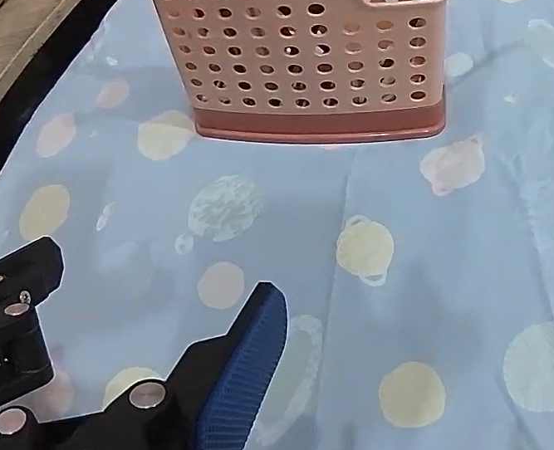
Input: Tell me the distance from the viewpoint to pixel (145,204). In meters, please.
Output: 0.362 m
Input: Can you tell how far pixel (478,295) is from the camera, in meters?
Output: 0.261 m
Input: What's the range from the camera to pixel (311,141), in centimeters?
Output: 35.4 cm
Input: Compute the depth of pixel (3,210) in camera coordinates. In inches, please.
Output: 15.9 in
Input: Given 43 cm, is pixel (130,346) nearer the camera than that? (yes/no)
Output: Yes
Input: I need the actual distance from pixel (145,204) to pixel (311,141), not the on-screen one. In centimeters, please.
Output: 12.7 cm
